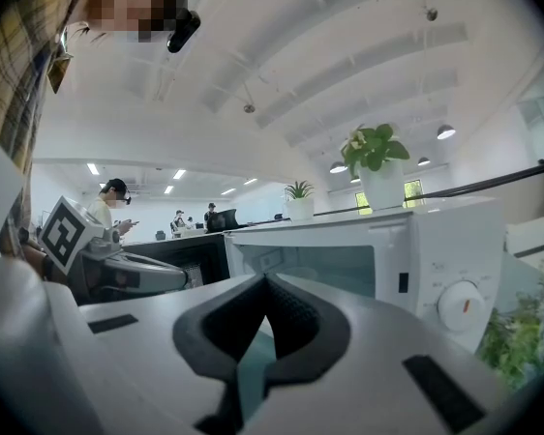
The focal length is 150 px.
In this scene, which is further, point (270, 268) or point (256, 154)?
point (256, 154)

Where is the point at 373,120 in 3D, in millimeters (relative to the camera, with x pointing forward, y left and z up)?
(2934, -2730, 2527)

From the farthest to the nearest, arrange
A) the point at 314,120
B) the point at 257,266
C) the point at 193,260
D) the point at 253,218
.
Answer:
the point at 253,218 → the point at 314,120 → the point at 257,266 → the point at 193,260

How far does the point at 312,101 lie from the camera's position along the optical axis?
275.1 centimetres

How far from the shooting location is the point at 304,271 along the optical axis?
1.620ft

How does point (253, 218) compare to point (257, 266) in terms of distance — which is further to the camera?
point (253, 218)

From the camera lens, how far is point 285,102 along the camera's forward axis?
2801 millimetres

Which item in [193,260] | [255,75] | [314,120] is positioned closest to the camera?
[193,260]

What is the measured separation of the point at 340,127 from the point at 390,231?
4.566 m

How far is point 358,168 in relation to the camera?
203mm

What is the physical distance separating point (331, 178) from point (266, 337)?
18.959 feet

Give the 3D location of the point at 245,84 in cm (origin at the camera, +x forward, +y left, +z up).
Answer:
(206.6, 49.2, 248.2)

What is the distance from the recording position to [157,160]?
212.4cm

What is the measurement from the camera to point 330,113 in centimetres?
303.4

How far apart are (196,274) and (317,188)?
5546 millimetres

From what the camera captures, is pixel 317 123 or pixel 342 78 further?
pixel 317 123

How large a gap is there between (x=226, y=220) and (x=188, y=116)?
2842 millimetres

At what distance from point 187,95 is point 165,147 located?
118.5 cm

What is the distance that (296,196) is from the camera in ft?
1.076

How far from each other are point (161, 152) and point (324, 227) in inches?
124.32

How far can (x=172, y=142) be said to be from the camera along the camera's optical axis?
2283 mm

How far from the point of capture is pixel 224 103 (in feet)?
8.229

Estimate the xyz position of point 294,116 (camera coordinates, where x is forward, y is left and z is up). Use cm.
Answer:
(323.0, -60.5, 260.3)
